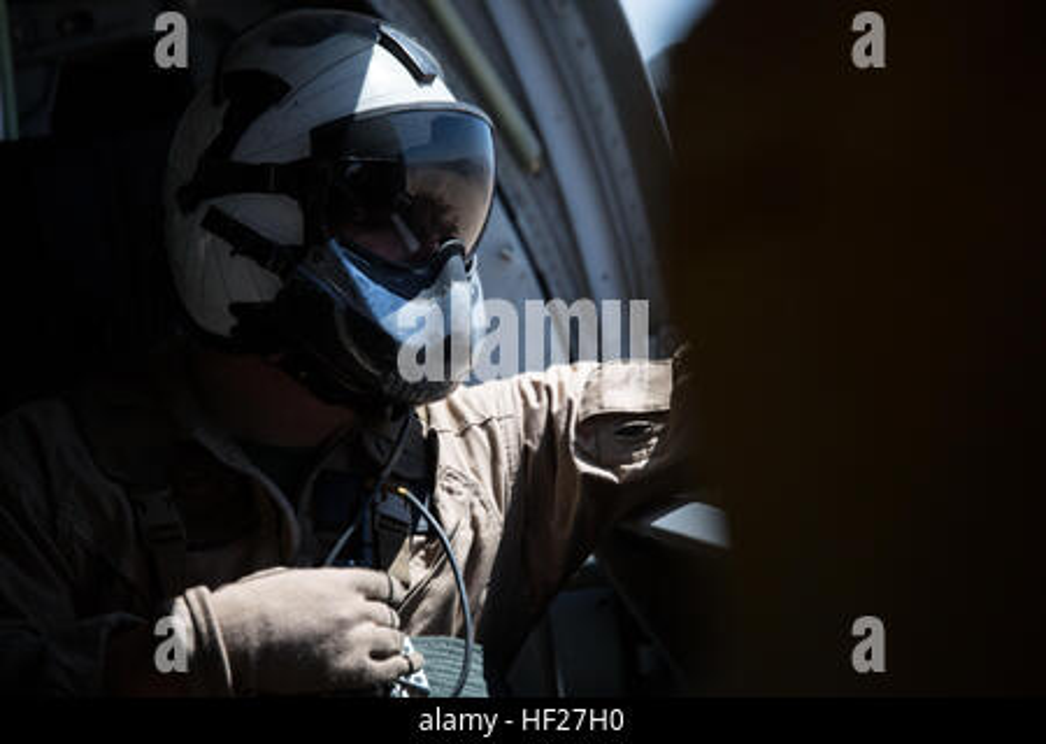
Give the depth of the black communication cable seen at (442, 540) relative to the camera.
Answer: about 1.34 m
i need the depth for the helmet visor housing seen at (407, 180)
Answer: about 1.36 m
Say which is nearer to the lens: pixel (122, 245) or the tan glove seen at (296, 633).
Answer: the tan glove seen at (296, 633)
Where along the depth axis is the white flight helmet seen at (333, 210), counting from the camera?
Answer: about 1.35 m
Is pixel (991, 129) less than 0.47 m from the camera? Return a boolean.
Answer: false
Find the depth of pixel (256, 52).
Answer: about 1.39 m
how far away is pixel (817, 473) from the camera in this shot
Answer: about 0.89 m
How far would I have to move to get from the helmet visor housing seen at (407, 180) to pixel (991, 129) in a straight line?
Answer: about 0.64 m
